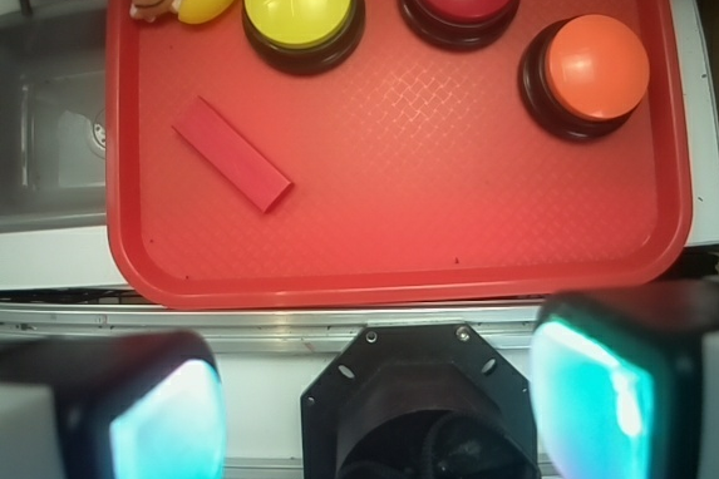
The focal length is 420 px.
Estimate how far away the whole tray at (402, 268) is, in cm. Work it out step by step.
Actual size ≈ 41.3 cm
Opposite edges: (107, 107), (682, 103)
Apparent size = √((682 − 107)² + (107 − 103)²) = 575 px
Depth = focal length × actual size / apparent size = 420 × 41.3 / 575 = 30.2 cm
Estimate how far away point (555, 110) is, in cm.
27.5
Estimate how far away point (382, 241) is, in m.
0.29
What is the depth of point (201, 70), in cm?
29.3
